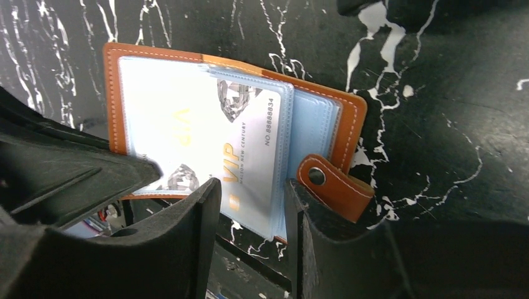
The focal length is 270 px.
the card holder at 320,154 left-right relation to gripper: right
